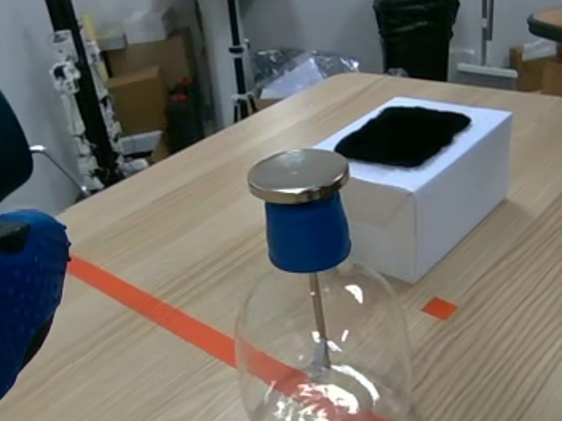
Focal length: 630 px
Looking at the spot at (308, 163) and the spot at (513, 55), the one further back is the spot at (513, 55).
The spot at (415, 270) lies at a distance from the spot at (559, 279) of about 4.0 inches.
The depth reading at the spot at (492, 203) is 21.1 inches.
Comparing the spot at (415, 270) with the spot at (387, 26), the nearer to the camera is the spot at (415, 270).
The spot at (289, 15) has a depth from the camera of 109.5 inches.
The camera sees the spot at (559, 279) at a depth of 17.7 inches.
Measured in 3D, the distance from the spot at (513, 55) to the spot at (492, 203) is 94.3 inches.
